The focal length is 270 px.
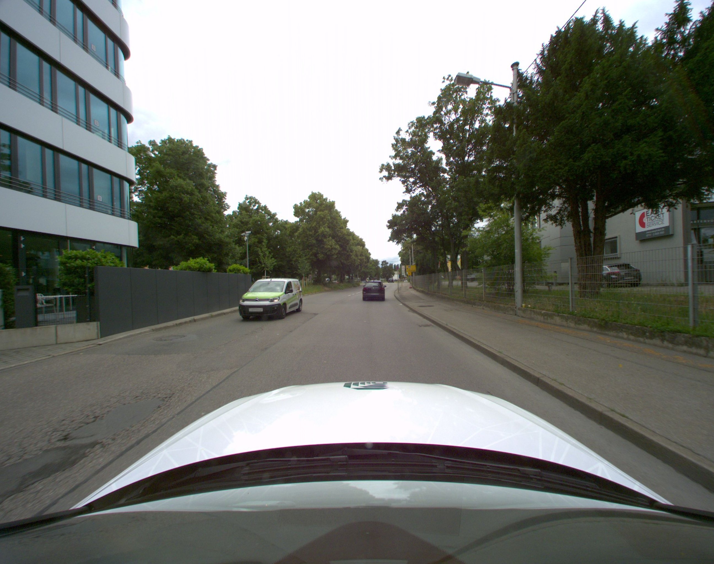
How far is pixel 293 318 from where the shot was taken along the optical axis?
453 inches

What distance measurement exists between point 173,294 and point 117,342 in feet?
11.3

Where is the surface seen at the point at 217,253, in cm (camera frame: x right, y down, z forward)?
(-1441, -266, 2667)

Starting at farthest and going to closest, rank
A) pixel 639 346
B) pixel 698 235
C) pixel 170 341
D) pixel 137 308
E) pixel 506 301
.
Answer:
pixel 698 235
pixel 506 301
pixel 137 308
pixel 170 341
pixel 639 346

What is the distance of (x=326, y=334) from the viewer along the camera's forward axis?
7796 mm

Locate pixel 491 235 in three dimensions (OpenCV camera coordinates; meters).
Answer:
(5.80, -2.01, 12.01)

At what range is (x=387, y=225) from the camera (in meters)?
22.9

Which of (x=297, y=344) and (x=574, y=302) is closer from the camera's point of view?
(x=297, y=344)

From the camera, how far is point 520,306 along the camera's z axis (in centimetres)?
892

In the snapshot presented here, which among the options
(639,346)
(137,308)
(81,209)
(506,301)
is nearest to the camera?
(639,346)

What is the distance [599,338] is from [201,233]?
2907 cm

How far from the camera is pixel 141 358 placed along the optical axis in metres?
5.65

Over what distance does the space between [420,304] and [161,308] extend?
40.2 feet

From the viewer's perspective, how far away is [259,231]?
138ft

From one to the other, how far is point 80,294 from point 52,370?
11.5 ft

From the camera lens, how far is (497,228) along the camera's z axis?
1267cm

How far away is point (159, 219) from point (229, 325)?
805 inches

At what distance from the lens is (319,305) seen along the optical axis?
17528mm

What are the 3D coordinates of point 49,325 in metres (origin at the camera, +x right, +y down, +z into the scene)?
(-7.78, 1.10, 6.65)

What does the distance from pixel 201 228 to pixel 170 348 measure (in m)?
21.9

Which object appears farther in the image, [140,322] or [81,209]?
[81,209]

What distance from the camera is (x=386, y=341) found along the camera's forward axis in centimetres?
683

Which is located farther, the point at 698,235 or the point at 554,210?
the point at 698,235
